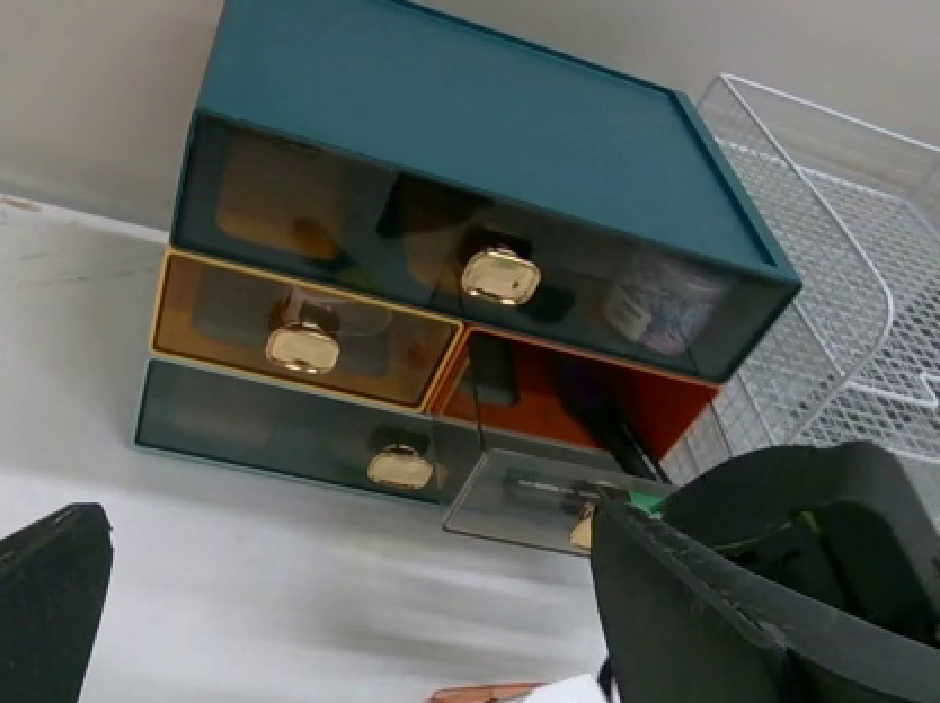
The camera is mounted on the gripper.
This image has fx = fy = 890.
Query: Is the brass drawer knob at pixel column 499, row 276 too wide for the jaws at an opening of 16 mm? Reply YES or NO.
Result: YES.
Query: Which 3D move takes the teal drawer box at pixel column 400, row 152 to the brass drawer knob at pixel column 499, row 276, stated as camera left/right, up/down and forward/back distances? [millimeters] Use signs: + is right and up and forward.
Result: (51, -56, 25)
